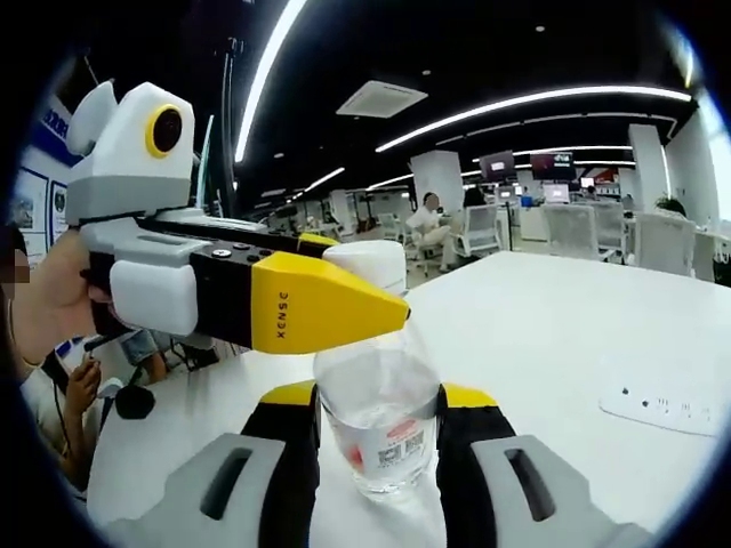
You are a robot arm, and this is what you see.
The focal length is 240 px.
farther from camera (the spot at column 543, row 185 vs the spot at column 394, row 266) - The spot at column 543, row 185.
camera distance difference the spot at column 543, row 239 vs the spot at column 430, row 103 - 84 centimeters.
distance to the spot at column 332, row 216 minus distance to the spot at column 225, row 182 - 482 centimeters.
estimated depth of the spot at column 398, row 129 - 415 centimeters.
